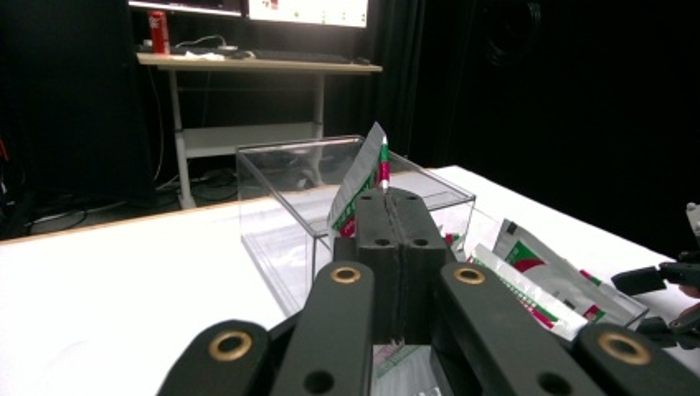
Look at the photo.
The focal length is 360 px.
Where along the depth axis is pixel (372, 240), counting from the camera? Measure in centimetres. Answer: 8.3 centimetres
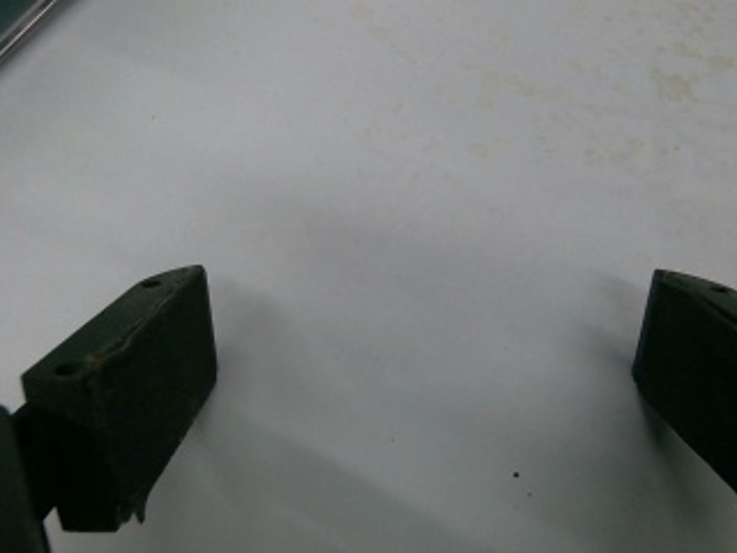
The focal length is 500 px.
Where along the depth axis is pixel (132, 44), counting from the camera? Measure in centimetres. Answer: 19.1 centimetres
